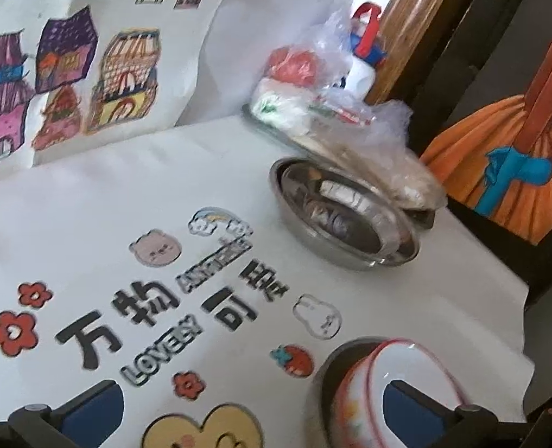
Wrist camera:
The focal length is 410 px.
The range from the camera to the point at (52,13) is 22.6 cm.
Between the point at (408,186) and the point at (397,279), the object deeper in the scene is the point at (408,186).
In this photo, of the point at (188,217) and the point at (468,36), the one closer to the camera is the point at (188,217).
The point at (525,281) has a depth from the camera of 125.9 cm.
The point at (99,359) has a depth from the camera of 20.0 cm.
